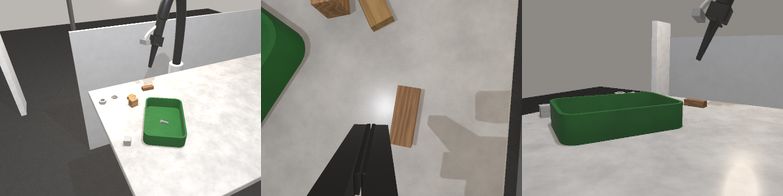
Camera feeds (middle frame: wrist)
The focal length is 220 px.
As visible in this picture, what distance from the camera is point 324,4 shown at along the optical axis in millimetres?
226

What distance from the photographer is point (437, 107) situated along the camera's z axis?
23.1cm

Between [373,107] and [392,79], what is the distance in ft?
0.13

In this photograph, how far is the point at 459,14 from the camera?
0.755 feet

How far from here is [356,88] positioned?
0.817 feet

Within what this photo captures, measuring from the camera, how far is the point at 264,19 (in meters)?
0.22

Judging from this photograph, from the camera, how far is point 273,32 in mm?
214

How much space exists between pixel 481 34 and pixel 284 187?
11.21 inches

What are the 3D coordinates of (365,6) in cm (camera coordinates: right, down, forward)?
(-2.8, -10.0, 23.3)

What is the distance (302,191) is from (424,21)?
241 millimetres

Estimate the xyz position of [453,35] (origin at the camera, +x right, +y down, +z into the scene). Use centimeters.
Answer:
(6.7, -6.7, 23.1)

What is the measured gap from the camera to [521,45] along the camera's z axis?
0.96 meters

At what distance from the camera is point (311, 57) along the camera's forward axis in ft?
0.86

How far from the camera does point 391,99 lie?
241 mm

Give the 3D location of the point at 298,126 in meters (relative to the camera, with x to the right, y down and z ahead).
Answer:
(-0.112, 0.034, 0.261)
